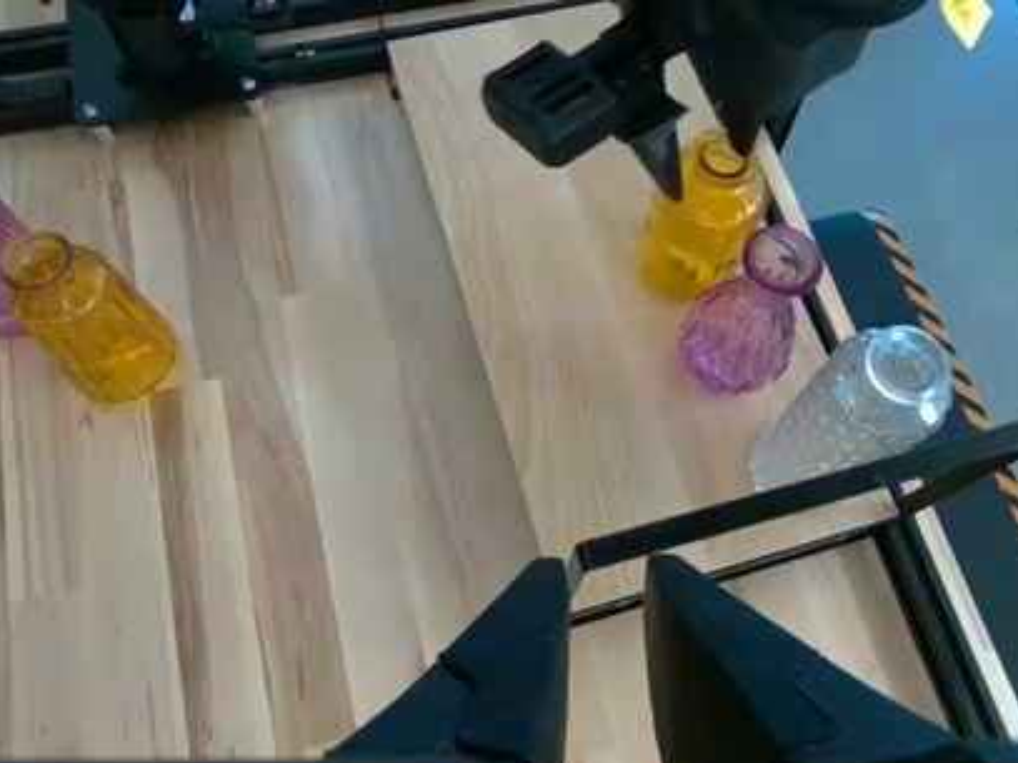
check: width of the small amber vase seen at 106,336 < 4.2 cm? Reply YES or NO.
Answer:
NO
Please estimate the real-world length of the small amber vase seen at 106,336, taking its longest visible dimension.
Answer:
About 11.2 cm.
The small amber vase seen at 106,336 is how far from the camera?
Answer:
I'd estimate 44.7 cm.
